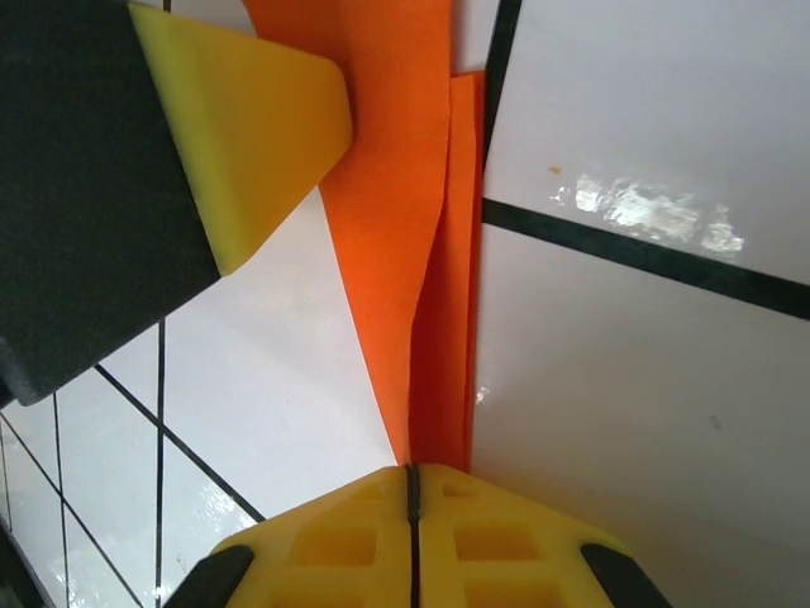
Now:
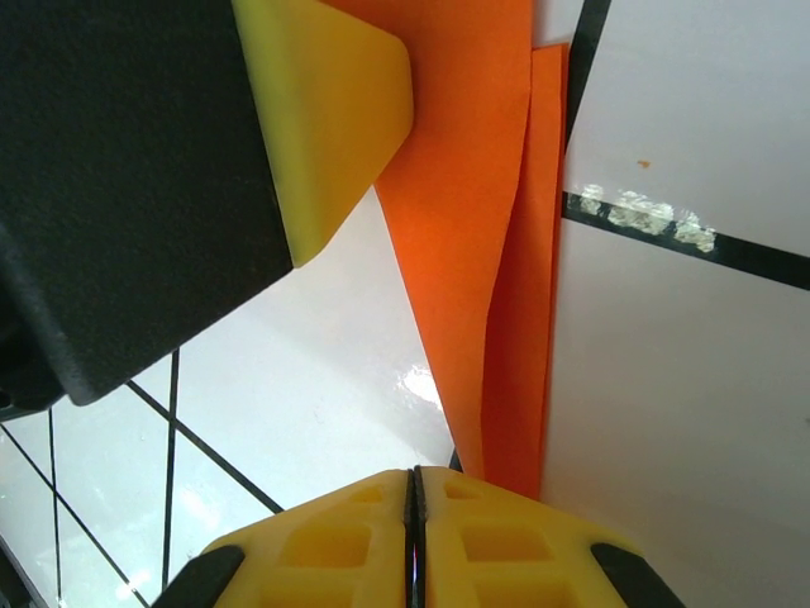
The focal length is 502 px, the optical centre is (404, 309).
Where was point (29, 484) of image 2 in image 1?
[42, 492]
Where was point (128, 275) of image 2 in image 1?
[58, 285]
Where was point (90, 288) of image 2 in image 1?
[22, 298]
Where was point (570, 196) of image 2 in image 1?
[489, 203]
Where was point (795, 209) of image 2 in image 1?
[688, 210]
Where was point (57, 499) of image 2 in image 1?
[65, 507]
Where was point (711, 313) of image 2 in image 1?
[622, 313]
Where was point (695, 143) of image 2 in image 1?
[597, 149]
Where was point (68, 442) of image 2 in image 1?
[74, 451]
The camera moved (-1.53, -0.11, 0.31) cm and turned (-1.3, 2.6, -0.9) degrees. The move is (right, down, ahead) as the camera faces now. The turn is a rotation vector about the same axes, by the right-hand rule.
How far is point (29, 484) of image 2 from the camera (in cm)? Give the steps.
Same point in image 1: (42, 492)
Lens distortion: small
Corrected for the turn = (42, 492) rotated by (1.3, -2.6, 0.9) degrees = (6, 479)
Shift in x = 6 - 29 = -23 px
Pixels from centre = 6 - 404 = -398 px
Depth = (focal length · move right - pixels from centre · move ahead) / shift = (502 · (-1.53) - (-398) · 0.31) / (-23) = (-768.06 - (-123.38)) / (-23) = -644.68 / (-23) = 28.0 cm
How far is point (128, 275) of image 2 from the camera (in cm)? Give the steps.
Same point in image 1: (58, 285)
Lens distortion: small
Corrected for the turn = (58, 285) rotated by (1.3, -2.6, 0.9) degrees = (23, 267)
Shift in x = 23 - 128 = -105 px
Pixels from centre = 23 - 404 = -381 px
Depth = (focal length · move right - pixels from centre · move ahead) / shift = (502 · (-1.53) - (-381) · 0.31) / (-105) = (-768.06 - (-118.11)) / (-105) = -649.95 / (-105) = 6.2 cm
